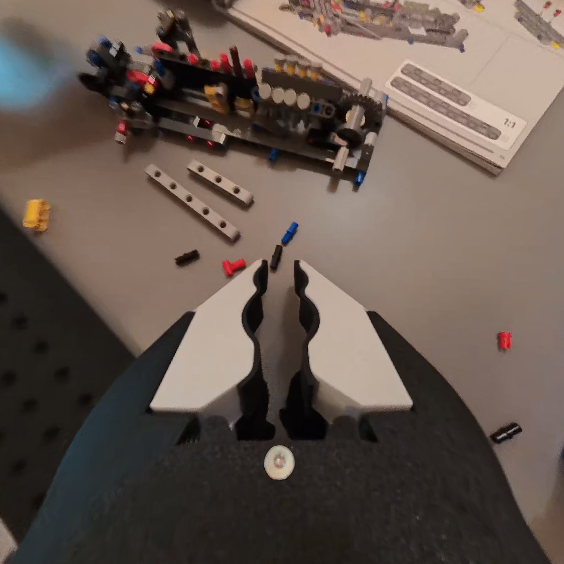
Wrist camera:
Q1. distance camera the spot at pixel x=140, y=40
Report lengths in centimeters.
A1. 22.3 cm

Q2. What's the distance to the half-built chassis located at x=244, y=102 from the camera position? Report lengths in centimeters.
A2. 18.6 cm

Q3. So how far away from us is the black pin located at x=275, y=256 in this picture? Report lengths in centimeters.
A3. 17.0 cm

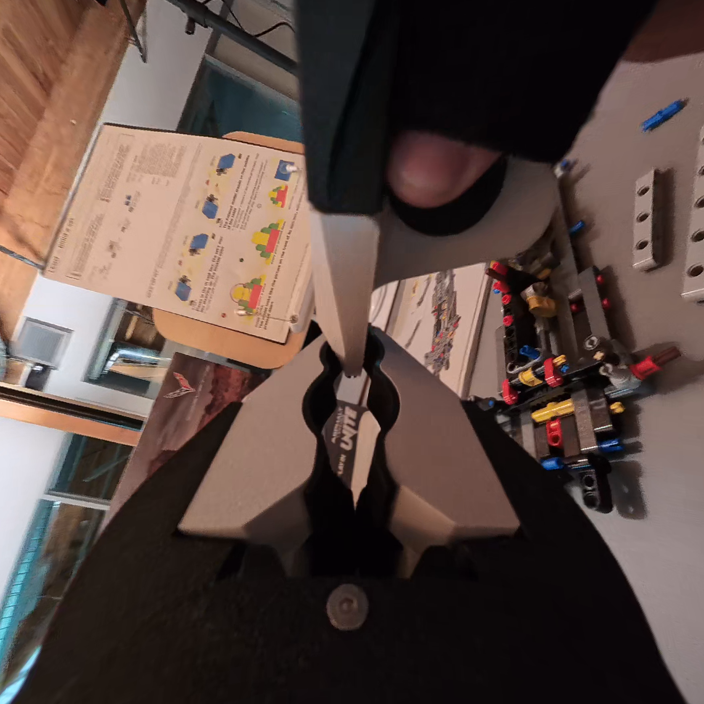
Q4. distance camera the part-built dark chassis located at x=560, y=387
Report lengths in centimeters.
A4. 16.8 cm

Q5. What's the distance to the clipboard sheet located at x=176, y=230 from the camera position? Report lengths in centimeters.
A5. 53.4 cm

Q6. So how far away from us is the loose blue pin located at x=662, y=115 in this picture? Report lengths in centimeters.
A6. 18.3 cm

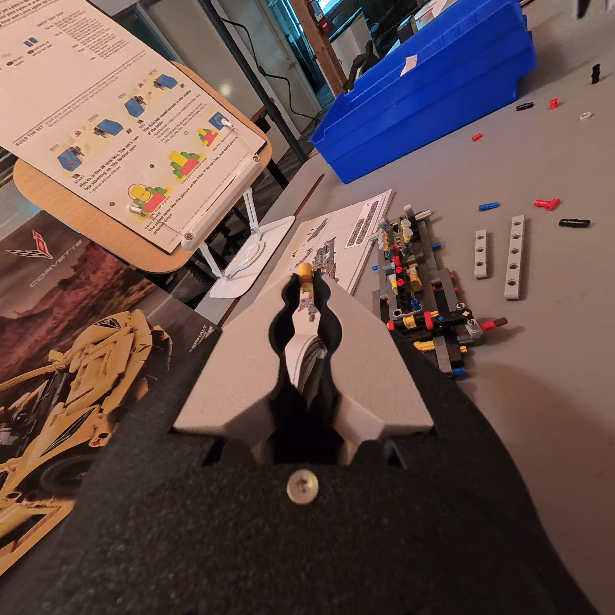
Q7. distance camera the open booklet located at x=336, y=242
Report lengths in centimeters.
A7. 38.5 cm

Q8. What's the distance to the spot at pixel x=504, y=197 from the camera position? Report lengths in centimeters.
A8. 25.1 cm

Q9. So how far away from us is the spot at pixel x=490, y=229 in this picture? Report lengths in centimeters.
A9. 23.9 cm

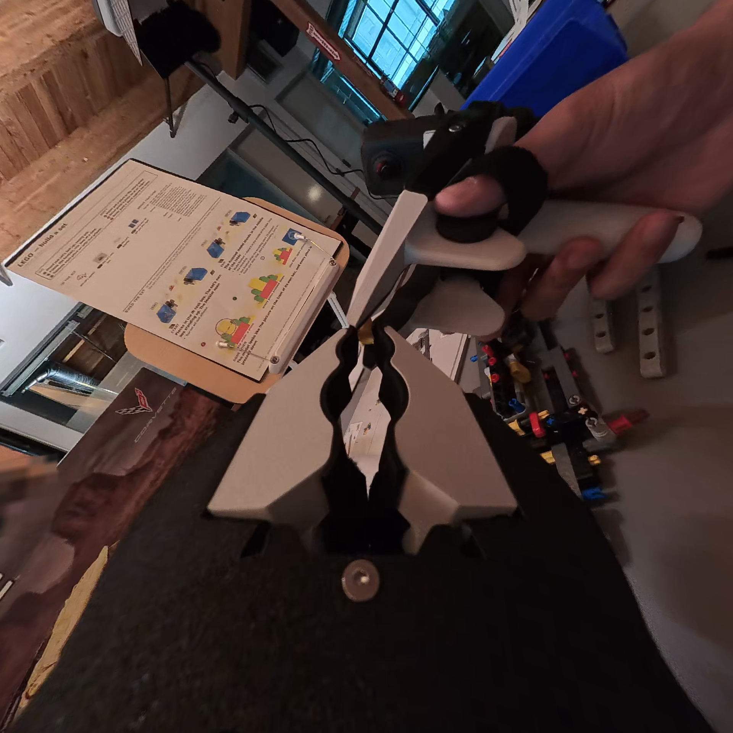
Q10. distance camera the spot at pixel x=231, y=403
Report lengths in centimeters.
A10. 46.6 cm

Q11. What's the distance to the dark partly built chassis located at x=555, y=420 from the camera position? Report lengths in centimeters.
A11. 16.4 cm

Q12. So how far away from us is the spot at pixel x=331, y=1 in this picture? Report lengths in centimeters.
A12. 412.4 cm

